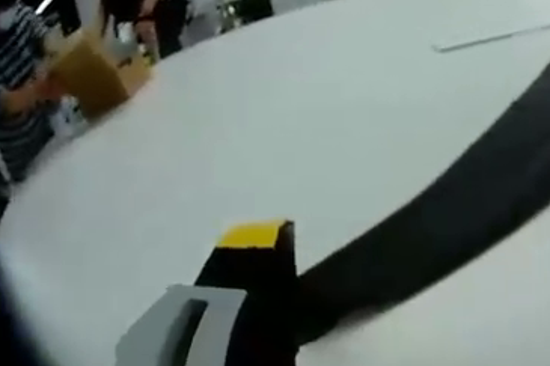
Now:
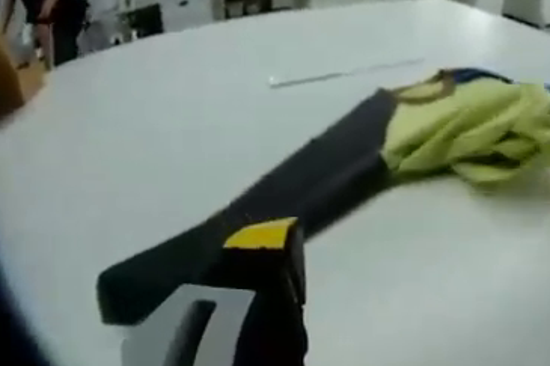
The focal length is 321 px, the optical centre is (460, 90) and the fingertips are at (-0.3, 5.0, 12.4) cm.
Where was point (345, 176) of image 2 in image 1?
out of view
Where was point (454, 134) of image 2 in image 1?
out of view
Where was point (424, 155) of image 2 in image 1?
out of view
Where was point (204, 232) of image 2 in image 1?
[408, 215]
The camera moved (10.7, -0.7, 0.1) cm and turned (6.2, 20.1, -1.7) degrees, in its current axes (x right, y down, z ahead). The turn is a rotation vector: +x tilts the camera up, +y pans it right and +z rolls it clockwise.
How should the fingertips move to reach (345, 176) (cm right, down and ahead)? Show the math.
Same point in image 1: out of view, so can't triangulate
Depth ≈ 28.5 cm
Right of the camera ≈ -11.0 cm
Down from the camera ≈ 8.3 cm
From the fingertips = (right, down, depth) - fingertips = (-11.0, 8.3, 28.5) - (-0.3, 5.0, 12.4) = (-10.7, 3.3, 16.1) cm
Between the fingers? no
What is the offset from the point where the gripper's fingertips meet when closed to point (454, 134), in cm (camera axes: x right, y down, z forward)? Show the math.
Same point in image 1: out of view, so can't triangulate
Depth ≈ 31.9 cm
Right of the camera = (x - centre x) × depth / focal length = (454 - 460) × 31.9 / 321 = -0.6 cm
Down from the camera = (y - centre y) × depth / focal length = (134 - 90) × 31.9 / 321 = 4.4 cm
From the fingertips = (right, down, depth) - fingertips = (-0.6, 4.4, 31.9) - (-0.3, 5.0, 12.4) = (-0.3, -0.6, 19.5) cm
Between the fingers? no
